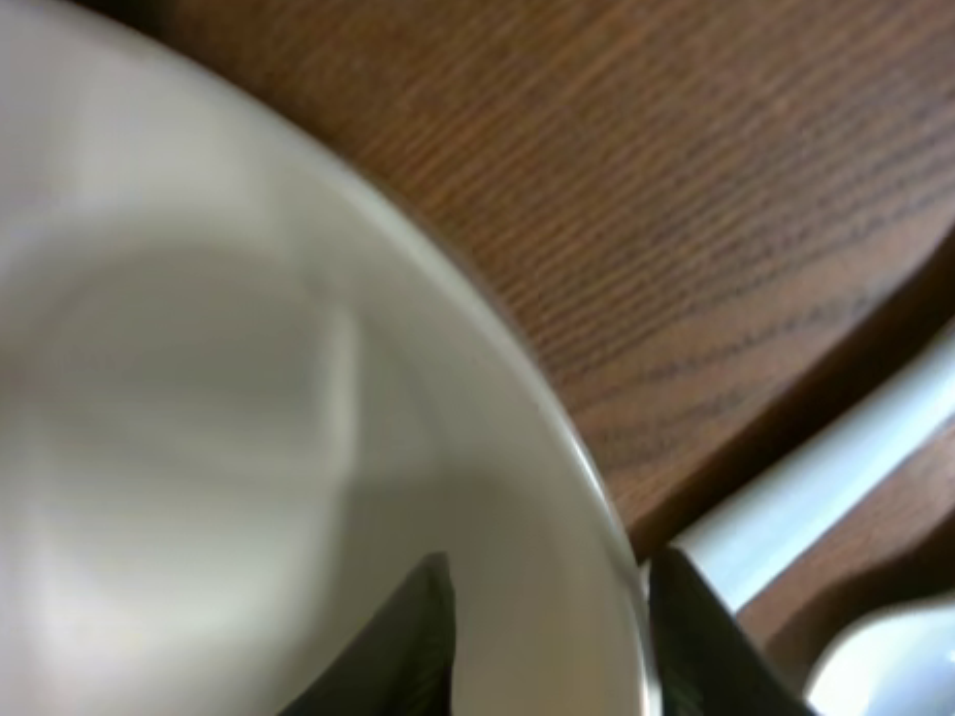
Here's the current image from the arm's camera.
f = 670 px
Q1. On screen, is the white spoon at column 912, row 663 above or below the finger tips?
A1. below

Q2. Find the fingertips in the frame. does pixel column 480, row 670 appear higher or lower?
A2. lower

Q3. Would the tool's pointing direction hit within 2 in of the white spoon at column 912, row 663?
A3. no

